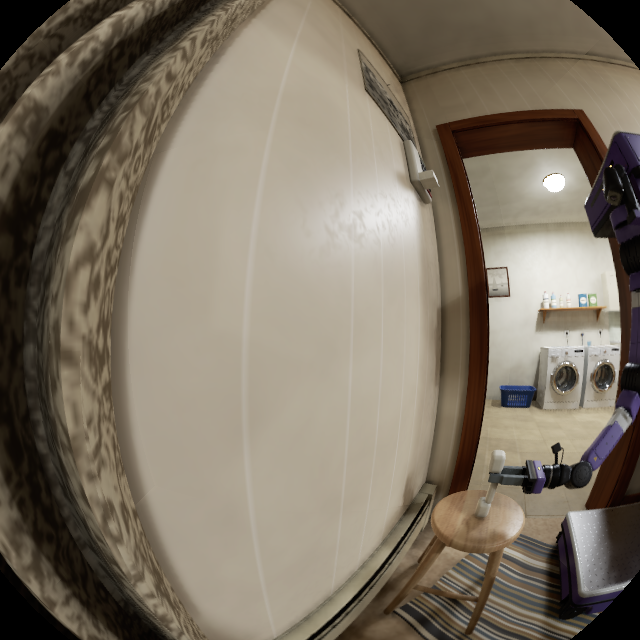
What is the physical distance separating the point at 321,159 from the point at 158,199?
11.44 inches

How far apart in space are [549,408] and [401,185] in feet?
11.596

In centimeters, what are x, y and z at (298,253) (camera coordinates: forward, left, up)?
(31.1, 2.8, 8.7)

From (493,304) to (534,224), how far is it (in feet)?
5.375

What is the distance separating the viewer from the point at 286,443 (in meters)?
0.284

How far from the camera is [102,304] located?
7.9cm

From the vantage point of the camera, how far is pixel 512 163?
1.716m

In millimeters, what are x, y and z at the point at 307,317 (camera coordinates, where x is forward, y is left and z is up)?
(322, 16, 3)

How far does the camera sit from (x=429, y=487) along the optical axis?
2.880 ft

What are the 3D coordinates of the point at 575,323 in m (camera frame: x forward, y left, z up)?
(2.292, -3.937, -0.054)

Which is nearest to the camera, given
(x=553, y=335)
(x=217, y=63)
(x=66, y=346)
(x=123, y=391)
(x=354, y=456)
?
(x=66, y=346)

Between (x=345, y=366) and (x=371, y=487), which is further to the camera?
(x=371, y=487)

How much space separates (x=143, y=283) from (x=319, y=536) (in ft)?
1.575

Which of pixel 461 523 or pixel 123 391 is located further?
pixel 461 523

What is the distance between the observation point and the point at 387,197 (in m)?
0.573

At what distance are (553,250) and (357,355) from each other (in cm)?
443.3

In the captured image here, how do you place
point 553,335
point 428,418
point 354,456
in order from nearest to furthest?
point 354,456, point 428,418, point 553,335

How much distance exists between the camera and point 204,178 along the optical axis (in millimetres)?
203

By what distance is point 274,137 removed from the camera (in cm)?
27.4

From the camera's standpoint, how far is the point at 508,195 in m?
2.305

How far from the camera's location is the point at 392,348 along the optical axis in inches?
21.45

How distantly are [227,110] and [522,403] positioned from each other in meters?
3.954
